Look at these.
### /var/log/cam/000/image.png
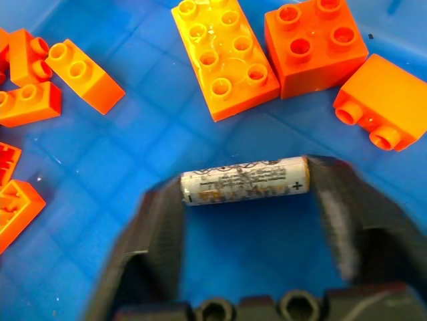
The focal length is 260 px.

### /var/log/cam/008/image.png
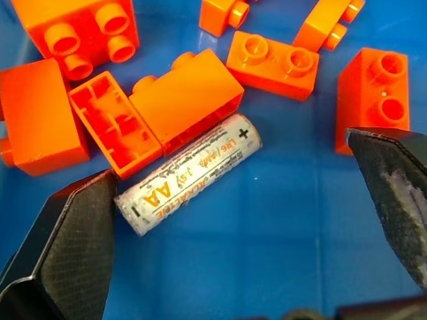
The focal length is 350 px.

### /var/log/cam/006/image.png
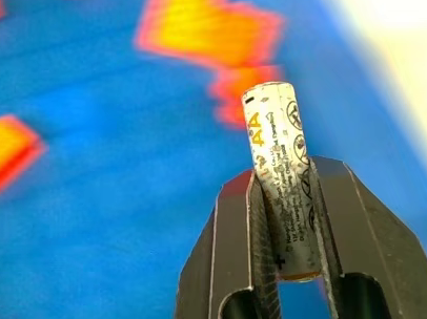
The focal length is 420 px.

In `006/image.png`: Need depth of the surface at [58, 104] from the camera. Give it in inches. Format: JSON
{"answer_in": 8.5}
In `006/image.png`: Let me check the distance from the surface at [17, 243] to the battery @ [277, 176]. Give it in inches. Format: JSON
{"answer_in": 5.7}
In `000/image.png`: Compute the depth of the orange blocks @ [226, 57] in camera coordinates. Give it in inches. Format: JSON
{"answer_in": 4.3}
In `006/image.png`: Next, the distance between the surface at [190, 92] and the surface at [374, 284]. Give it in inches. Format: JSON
{"answer_in": 6.9}
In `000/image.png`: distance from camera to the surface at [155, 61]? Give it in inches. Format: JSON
{"answer_in": 5.3}
